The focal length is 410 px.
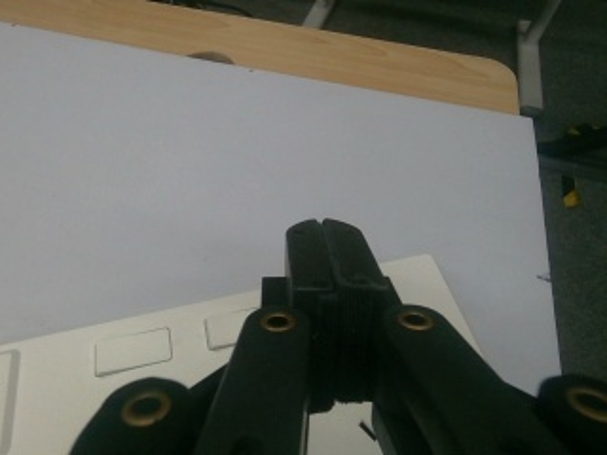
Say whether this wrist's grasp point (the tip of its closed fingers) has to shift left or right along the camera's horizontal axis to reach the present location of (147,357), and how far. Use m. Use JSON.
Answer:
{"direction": "left", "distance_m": 0.062}

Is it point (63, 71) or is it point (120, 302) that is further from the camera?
point (63, 71)

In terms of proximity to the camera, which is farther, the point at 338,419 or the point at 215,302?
the point at 215,302

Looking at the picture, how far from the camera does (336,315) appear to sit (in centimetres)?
7.6

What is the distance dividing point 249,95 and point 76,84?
125 millimetres

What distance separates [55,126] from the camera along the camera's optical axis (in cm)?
25.8

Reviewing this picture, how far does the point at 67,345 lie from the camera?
6.20 inches

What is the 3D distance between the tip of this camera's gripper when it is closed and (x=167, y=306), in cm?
11.1

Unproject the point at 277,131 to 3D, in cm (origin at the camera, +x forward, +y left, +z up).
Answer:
(27.0, 1.7, 6.3)

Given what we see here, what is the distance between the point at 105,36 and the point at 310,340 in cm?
38.2

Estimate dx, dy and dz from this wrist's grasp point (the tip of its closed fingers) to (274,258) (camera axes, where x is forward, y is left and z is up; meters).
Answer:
(0.104, 0.017, -0.010)

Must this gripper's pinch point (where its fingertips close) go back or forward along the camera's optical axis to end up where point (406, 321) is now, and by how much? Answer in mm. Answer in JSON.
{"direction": "back", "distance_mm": 39}

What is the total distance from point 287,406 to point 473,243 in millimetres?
201

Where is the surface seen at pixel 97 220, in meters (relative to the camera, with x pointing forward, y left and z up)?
(0.220, 0.114, 0.004)

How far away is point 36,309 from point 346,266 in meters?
0.176

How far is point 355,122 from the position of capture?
0.918ft

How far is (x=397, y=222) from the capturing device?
0.772 ft

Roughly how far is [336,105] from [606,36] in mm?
1812

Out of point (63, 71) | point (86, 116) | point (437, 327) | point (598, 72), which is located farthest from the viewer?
point (598, 72)

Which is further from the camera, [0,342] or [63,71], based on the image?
[63,71]

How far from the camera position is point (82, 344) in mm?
158

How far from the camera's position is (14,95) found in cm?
27.2

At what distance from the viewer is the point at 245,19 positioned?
0.381 meters

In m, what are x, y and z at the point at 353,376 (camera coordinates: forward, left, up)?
(0.079, -0.009, -0.028)

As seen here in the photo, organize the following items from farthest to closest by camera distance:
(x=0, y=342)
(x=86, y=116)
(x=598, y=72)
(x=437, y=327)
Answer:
(x=598, y=72) → (x=86, y=116) → (x=0, y=342) → (x=437, y=327)

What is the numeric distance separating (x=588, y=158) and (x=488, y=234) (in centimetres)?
117.2

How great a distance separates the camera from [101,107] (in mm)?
271
